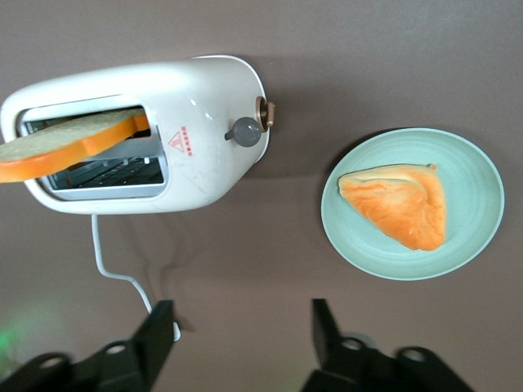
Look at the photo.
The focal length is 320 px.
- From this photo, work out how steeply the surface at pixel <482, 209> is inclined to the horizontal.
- approx. 21°
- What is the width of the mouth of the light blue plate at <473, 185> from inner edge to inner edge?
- approx. 7.5 inches
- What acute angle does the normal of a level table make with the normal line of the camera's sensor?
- approx. 27°
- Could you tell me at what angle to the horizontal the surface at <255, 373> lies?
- approx. 0°
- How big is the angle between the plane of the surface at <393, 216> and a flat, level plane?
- approx. 8°
